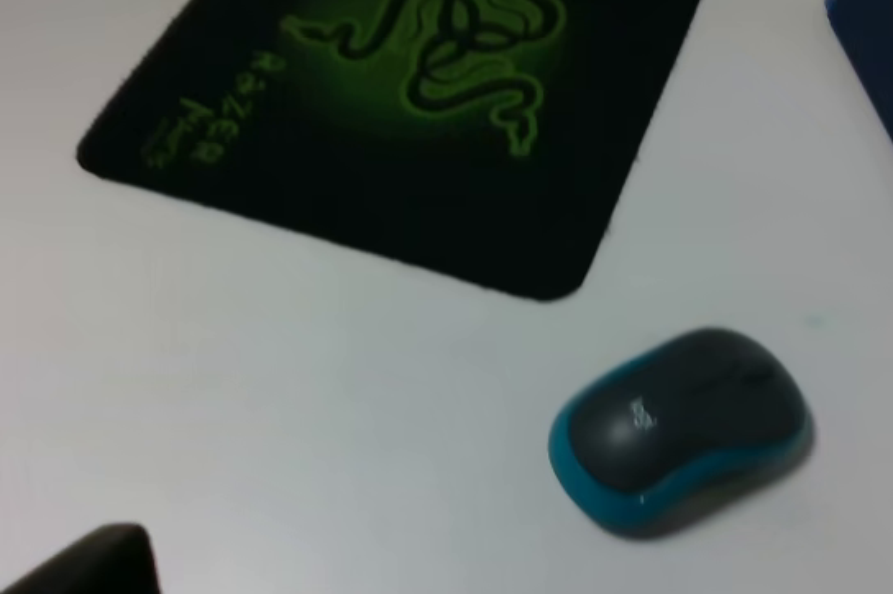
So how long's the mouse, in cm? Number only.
9.4
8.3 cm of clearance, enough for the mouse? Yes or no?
yes
